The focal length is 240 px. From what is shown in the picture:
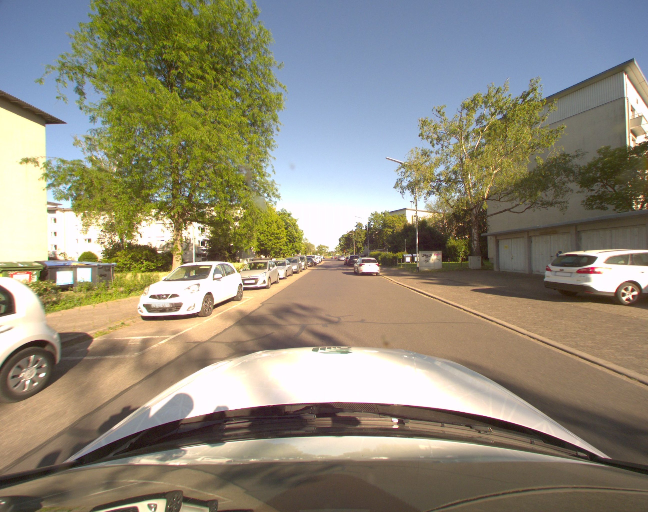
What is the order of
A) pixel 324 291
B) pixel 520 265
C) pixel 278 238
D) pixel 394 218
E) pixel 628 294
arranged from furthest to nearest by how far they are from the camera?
pixel 394 218, pixel 278 238, pixel 520 265, pixel 324 291, pixel 628 294

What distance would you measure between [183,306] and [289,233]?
1636 inches

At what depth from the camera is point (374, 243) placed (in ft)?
261

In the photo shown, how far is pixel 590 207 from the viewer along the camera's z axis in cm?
1763

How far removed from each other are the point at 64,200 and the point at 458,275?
98.1 ft

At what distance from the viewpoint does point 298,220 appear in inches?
2052

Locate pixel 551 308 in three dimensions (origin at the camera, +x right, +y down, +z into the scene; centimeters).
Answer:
(596, 142, 650)

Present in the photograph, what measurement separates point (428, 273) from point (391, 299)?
10255 mm

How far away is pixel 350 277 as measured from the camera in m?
17.5

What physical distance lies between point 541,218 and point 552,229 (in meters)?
15.3

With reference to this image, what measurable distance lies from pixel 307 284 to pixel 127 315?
7.96m

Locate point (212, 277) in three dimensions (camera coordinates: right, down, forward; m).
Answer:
(-3.51, 0.69, 7.32)

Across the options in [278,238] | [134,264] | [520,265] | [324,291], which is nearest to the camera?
[324,291]

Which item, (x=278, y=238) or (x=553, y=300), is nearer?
(x=553, y=300)

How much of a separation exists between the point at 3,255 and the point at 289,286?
20964 mm

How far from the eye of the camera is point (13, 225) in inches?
687

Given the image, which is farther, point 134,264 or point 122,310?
point 134,264

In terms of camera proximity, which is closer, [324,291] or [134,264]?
[324,291]

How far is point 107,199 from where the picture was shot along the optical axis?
717 inches

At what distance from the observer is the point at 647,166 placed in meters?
12.9

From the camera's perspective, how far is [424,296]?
923 centimetres

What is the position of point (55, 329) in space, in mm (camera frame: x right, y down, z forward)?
(-3554, 966, 3153)

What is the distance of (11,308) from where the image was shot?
2778 millimetres
